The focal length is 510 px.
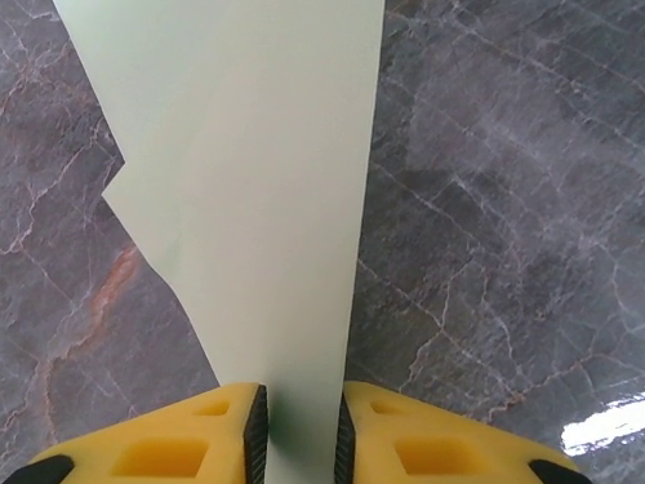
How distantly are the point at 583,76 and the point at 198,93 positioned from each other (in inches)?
3.24

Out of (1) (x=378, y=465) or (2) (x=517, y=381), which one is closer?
(1) (x=378, y=465)

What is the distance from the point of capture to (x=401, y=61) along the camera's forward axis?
4.26 inches

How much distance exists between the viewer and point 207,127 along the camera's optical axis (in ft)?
0.382

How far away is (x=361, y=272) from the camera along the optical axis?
0.368ft

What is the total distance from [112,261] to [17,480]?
7.2 centimetres

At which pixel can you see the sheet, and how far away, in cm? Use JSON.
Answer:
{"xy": [261, 165], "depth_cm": 11.4}

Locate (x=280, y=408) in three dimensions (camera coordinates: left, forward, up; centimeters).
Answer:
(0.9, 10.8, -3.5)

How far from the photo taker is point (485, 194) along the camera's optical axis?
106 millimetres

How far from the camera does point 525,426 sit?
4.21 inches

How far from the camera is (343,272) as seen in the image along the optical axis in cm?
11.1

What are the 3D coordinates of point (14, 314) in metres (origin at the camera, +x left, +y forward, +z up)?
(0.082, 0.131, -0.019)

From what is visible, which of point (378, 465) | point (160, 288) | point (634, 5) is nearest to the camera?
point (378, 465)

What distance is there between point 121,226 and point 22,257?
31 millimetres

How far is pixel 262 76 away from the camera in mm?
113

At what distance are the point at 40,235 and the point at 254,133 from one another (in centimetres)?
6.5

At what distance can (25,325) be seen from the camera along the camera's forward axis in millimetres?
131

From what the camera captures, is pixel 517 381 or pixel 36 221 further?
pixel 36 221
